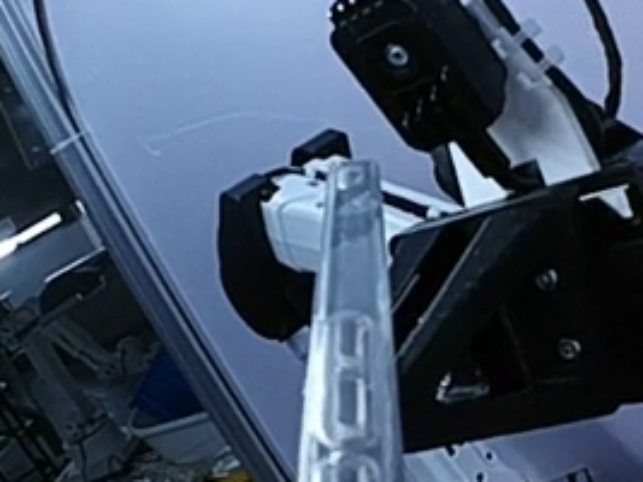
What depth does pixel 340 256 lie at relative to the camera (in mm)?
124

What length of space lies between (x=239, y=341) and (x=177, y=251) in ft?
0.349

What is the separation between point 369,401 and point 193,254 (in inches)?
27.31

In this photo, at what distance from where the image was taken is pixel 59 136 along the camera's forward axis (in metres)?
0.744

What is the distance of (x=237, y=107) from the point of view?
28.13 inches

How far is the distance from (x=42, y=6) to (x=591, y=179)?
24.75 inches

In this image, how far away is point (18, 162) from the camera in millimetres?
856

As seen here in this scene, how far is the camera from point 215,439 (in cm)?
102.3

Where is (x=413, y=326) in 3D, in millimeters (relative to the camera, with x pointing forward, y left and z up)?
(219, -25, -23)

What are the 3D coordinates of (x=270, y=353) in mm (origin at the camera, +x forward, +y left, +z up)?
(793, 49, -109)

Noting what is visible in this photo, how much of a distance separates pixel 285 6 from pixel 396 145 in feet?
0.500

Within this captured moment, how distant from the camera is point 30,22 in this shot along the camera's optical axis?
72.1 centimetres

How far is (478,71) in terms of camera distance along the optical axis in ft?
0.742

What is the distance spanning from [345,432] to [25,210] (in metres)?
0.842

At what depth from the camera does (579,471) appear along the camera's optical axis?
29.93 inches

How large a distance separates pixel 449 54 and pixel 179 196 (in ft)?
1.841

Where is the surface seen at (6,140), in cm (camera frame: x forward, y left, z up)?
(84.9, 34.6, 10.8)

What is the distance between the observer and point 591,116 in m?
0.243
